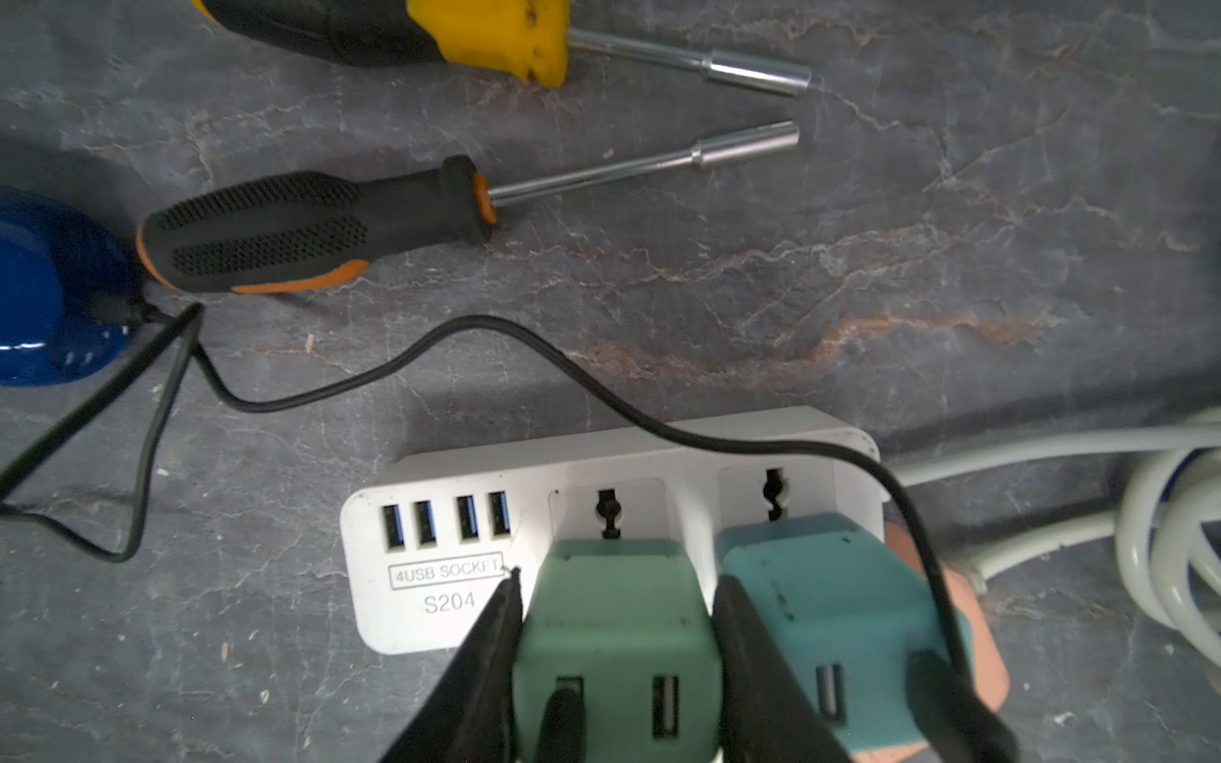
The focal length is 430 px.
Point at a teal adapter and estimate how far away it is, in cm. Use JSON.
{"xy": [617, 631], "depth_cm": 7.9}
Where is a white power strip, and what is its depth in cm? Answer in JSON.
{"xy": [464, 515], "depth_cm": 12.6}
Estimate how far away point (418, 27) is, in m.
0.117
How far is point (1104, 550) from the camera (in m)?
0.159
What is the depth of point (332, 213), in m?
0.118
